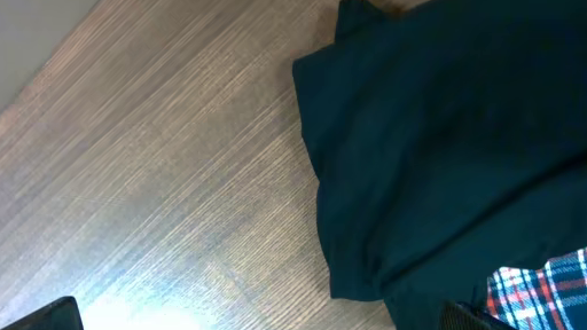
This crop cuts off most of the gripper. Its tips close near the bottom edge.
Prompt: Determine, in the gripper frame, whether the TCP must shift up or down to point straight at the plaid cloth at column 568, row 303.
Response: down

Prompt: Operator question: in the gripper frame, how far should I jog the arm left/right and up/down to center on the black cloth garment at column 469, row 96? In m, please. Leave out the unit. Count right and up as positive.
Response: (+0.131, +0.021)

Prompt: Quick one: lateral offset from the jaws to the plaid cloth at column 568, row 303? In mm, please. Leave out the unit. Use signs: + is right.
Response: +208

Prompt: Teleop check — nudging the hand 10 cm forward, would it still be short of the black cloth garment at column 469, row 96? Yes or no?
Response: yes

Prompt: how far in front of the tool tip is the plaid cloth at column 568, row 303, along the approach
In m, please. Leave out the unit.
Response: 0.128

